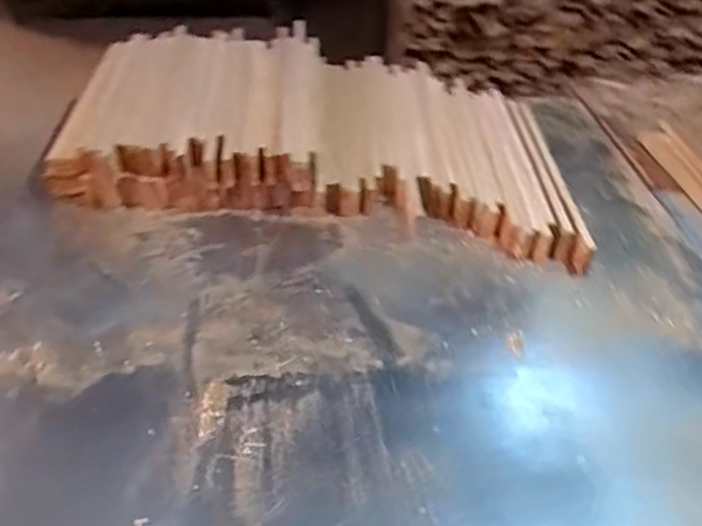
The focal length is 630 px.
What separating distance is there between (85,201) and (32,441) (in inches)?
18.68

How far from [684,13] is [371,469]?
2.269m

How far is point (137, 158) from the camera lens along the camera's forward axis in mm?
1041

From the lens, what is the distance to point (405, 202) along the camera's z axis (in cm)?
112.2

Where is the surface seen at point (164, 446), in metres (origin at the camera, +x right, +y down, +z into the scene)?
(-0.225, 0.222, 0.764)

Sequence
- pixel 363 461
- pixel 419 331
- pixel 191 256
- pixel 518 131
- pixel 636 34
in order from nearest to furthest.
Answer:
pixel 363 461, pixel 419 331, pixel 191 256, pixel 518 131, pixel 636 34

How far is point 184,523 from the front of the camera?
69.2 cm

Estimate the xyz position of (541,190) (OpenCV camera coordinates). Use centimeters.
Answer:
(33.2, -12.7, 110.1)

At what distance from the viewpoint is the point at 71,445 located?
0.779m

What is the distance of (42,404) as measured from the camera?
2.656 ft

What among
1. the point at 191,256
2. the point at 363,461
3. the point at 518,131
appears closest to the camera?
the point at 363,461

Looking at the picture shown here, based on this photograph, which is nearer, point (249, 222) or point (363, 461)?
point (363, 461)

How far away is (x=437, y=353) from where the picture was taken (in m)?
0.897

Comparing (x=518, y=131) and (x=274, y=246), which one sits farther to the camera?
(x=518, y=131)

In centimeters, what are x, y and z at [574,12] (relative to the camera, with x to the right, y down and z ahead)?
(81.8, -91.6, 230.9)

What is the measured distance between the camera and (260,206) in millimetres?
1138

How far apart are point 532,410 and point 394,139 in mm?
655

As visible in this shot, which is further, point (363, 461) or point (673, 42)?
point (673, 42)

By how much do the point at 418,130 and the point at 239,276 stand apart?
0.544 meters

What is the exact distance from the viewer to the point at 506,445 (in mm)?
795

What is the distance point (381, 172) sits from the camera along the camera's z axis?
3.774 feet

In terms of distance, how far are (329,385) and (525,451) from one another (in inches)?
10.39

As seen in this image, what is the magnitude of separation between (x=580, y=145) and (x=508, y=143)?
18.4cm
